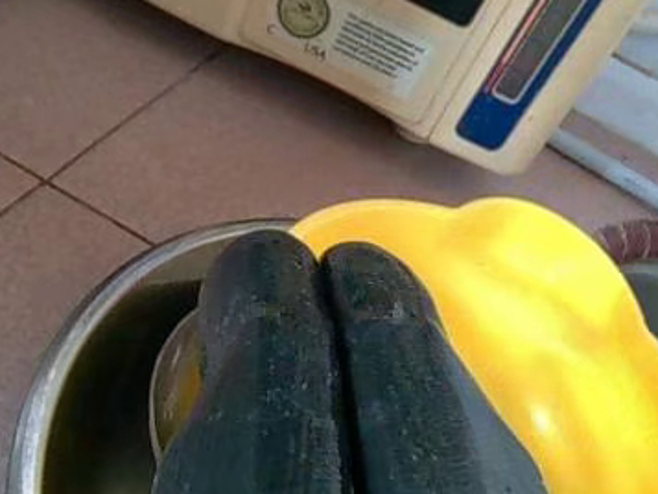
> Tell me the distance from the viewpoint to the surface at (292, 201). Use inches. Roughly is fine.
10
> Work out how far the surface at (439, 419) is from the surface at (526, 413). Use inches. Roughly is fine.
6
> How far apart are the surface at (404, 146) and the surface at (292, 201) in real space, point to point? Use inches. Roughly is fine.
3
> So how far is the surface at (456, 233) from the surface at (657, 242)? Use inches. Roughly is fine.
8
> Is the gap between the camera and the surface at (439, 419) smaller than 1.9 in?
No.
